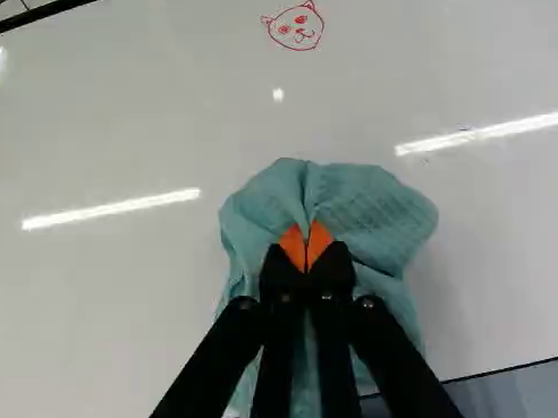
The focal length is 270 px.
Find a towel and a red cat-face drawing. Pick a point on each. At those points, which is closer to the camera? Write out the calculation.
Towel: at (368, 211), depth: about 18.8 cm
Red cat-face drawing: at (297, 27), depth: about 36.4 cm
Depths: 18.8 < 36.4
Answer: towel
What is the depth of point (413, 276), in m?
0.24
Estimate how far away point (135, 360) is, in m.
0.24
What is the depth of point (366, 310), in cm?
12.0
